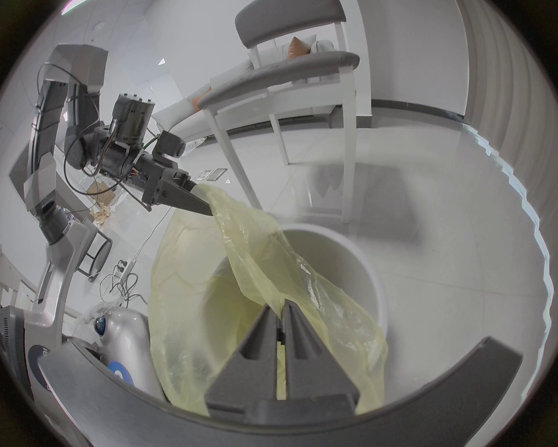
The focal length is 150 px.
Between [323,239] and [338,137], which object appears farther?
[338,137]

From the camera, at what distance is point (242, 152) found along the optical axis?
3.678 feet

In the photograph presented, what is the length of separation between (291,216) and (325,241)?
0.369 metres

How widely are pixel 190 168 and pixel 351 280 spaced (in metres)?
1.584

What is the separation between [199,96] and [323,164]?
7.491 feet

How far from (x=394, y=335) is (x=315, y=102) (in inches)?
20.90

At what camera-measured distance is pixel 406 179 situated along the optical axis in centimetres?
51.3

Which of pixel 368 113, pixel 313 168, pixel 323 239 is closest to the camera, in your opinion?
pixel 323 239

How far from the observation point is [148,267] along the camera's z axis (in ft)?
2.002

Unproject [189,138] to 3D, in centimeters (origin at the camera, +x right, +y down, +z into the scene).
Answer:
(-120.7, -114.3, 166.9)

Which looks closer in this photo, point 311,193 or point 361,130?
point 311,193

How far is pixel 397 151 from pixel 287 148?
0.675 metres

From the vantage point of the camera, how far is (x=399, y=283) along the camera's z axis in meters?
0.312

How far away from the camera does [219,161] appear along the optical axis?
1149 mm

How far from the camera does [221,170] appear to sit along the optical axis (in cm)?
100.9

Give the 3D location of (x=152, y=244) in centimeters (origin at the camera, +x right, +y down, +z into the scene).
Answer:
(-74.2, 11.8, 72.0)

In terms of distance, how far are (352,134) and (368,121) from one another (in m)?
0.924

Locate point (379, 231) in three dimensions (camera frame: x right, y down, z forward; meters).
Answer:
(0.316, 0.022, 0.421)

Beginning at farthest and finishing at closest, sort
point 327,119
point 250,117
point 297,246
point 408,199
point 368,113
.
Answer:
point 327,119, point 368,113, point 408,199, point 250,117, point 297,246

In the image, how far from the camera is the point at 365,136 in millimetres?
812

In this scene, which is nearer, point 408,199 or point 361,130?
point 408,199

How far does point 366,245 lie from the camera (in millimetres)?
407

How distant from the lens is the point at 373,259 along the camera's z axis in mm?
380
